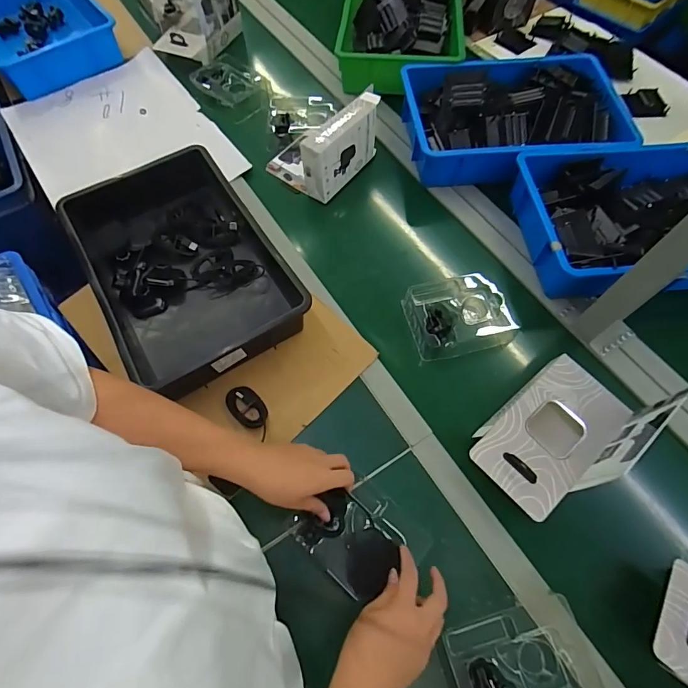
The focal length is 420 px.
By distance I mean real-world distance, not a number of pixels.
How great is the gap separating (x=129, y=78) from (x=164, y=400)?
35.73 inches

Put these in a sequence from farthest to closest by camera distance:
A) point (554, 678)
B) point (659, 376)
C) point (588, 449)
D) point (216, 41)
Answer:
point (216, 41)
point (659, 376)
point (588, 449)
point (554, 678)

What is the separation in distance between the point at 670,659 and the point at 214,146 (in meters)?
1.061

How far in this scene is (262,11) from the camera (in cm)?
111.4

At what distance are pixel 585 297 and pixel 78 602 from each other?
0.790 meters

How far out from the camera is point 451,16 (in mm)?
968

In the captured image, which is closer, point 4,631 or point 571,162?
point 4,631

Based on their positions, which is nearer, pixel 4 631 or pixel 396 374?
pixel 4 631

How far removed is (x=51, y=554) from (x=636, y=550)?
0.700 metres

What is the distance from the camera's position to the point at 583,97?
33.55 inches

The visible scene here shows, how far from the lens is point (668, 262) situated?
1.795 feet

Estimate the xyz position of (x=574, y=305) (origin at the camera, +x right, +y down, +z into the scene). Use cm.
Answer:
(39.7, -6.8, 74.7)

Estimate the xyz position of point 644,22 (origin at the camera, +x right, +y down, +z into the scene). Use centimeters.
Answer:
(105.3, -113.4, 149.3)

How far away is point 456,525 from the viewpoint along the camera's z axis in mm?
591

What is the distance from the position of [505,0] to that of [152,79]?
865 mm

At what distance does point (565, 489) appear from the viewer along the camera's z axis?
573mm

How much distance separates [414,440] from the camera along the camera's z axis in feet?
2.092

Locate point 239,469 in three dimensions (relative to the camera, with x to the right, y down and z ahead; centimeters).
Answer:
(-11.4, 13.5, 45.9)

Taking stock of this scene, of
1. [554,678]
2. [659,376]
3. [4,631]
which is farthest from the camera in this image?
[659,376]

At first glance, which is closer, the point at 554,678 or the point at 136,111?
the point at 554,678

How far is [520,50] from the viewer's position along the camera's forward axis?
1.072 meters

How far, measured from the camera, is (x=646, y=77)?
99.1cm

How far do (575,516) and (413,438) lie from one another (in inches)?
9.50
